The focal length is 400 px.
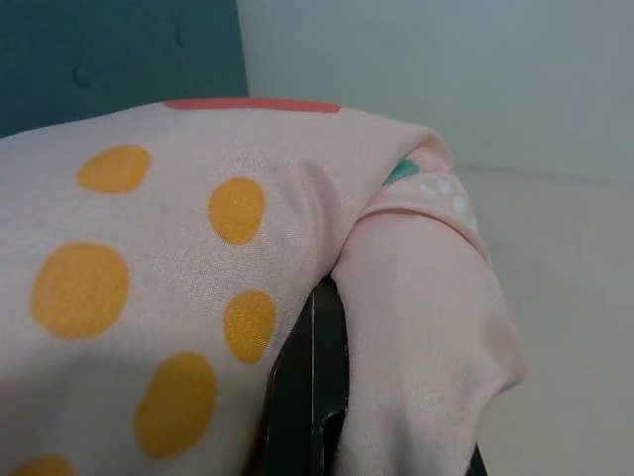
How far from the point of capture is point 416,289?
7.9cm

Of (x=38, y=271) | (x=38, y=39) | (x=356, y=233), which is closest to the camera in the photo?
(x=38, y=271)

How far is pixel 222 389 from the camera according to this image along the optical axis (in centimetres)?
6.6

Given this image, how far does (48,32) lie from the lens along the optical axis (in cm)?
40.8

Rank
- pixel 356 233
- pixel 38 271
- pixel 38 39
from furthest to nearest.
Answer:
pixel 38 39 > pixel 356 233 > pixel 38 271

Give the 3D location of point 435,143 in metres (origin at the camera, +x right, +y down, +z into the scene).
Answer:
(0.039, -0.030, 0.133)

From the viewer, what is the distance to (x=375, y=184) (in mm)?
104

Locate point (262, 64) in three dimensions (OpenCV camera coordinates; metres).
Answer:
(-0.113, -0.343, 0.806)

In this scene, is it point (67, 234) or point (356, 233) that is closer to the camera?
point (67, 234)

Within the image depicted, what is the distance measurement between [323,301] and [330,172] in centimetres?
3.0

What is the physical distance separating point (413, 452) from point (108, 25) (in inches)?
22.41

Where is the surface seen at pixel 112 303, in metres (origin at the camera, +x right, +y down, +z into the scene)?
(-0.032, 0.011, 0.062)

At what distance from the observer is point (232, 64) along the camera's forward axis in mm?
767

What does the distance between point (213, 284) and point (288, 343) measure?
19mm

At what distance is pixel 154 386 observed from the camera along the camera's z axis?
0.062 meters

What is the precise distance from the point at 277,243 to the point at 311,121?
4.1 cm

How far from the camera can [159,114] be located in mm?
92

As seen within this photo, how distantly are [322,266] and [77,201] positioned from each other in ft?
0.161

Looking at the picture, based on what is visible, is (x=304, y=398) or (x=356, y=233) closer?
(x=304, y=398)

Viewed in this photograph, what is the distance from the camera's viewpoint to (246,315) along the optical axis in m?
0.071

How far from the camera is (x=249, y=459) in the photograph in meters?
0.069

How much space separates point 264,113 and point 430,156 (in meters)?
0.057

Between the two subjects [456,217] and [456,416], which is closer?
[456,416]
